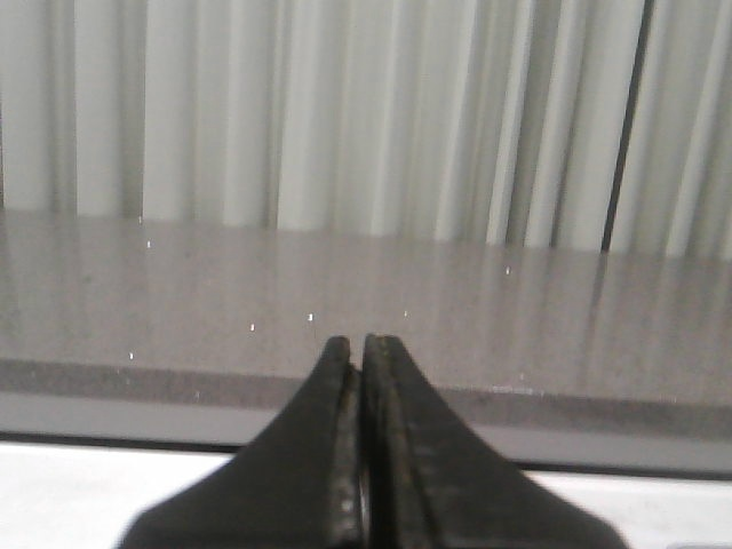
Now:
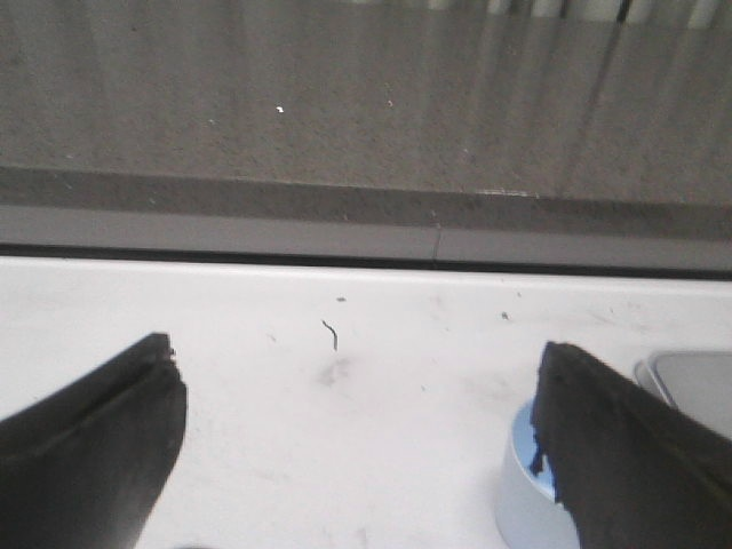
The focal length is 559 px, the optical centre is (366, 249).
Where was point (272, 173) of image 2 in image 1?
[305, 370]
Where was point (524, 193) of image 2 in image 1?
[530, 391]
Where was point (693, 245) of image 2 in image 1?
[696, 445]
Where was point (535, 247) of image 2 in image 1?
[547, 445]
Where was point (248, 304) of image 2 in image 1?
hidden
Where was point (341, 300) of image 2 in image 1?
hidden
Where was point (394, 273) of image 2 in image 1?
hidden
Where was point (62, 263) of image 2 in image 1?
[104, 456]
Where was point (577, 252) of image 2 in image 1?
[587, 451]
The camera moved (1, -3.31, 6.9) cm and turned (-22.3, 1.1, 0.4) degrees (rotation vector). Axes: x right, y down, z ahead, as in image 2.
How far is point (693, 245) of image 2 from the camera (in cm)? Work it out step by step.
Same point in image 1: (696, 445)
Lens distortion: small
With the camera's turn undone = (696, 445) rotated by (22.3, -1.1, -0.4) degrees = (665, 217)
Shift in x = 665 − 693 = -28 px
Pixels from centre = 665 − 366 = 299 px
Depth = (focal length × move right − pixels from centre × move ahead) ÷ shift = (559 × 1 − 299 × 6.9) ÷ (-28) = (559 − 2063.1) ÷ (-28) = -1504.1 ÷ (-28) = 53.7 cm
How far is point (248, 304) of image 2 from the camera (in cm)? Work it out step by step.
Same point in image 1: hidden, so can't triangulate
Depth by eye ≈ 49.3 cm
